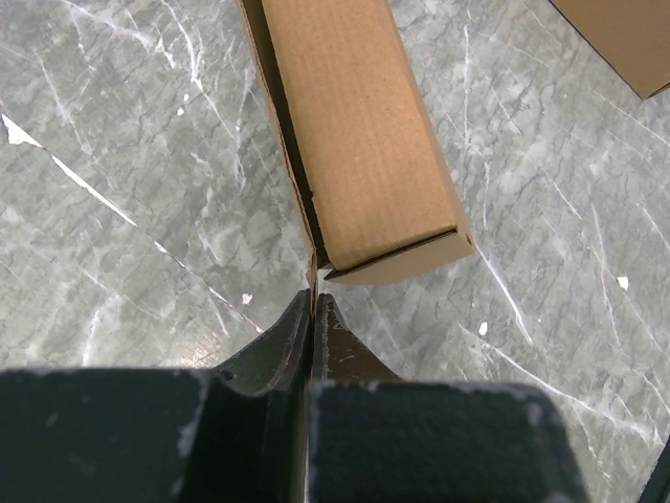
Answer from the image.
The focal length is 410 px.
(1) Camera distance of the spot at 260,274?
a: 12 cm
b: 47 cm
c: 24 cm
Solution: c
(2) Looking at this photo, what's the depth of the spot at 268,140?
a: 74 cm
b: 25 cm
c: 43 cm
Solution: b
(3) Give the depth of the spot at 427,129 relative to the camera.
a: 69 cm
b: 15 cm
c: 42 cm
d: 25 cm
Solution: b
